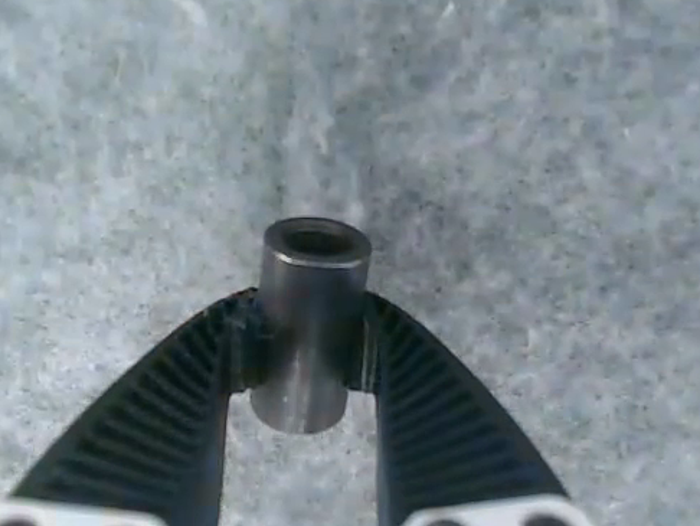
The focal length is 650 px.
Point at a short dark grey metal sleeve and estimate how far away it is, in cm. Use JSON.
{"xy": [314, 257], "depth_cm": 10.8}
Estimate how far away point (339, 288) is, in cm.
10.9
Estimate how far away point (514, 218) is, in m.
0.133
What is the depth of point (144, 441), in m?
0.090
